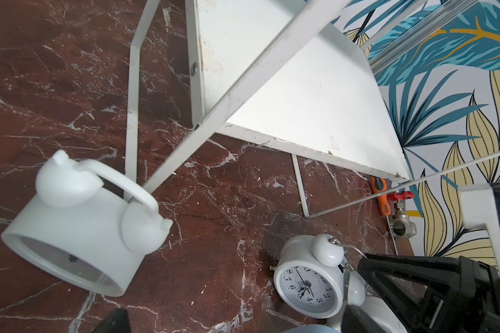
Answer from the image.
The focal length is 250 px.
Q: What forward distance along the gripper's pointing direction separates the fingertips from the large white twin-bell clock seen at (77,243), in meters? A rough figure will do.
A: 0.05 meters
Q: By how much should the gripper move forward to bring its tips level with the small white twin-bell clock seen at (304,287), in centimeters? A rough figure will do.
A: 16 centimeters
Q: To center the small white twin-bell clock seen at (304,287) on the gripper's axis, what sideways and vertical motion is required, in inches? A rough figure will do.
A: Right 3 inches, down 7 inches
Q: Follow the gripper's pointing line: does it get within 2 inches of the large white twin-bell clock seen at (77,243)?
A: No
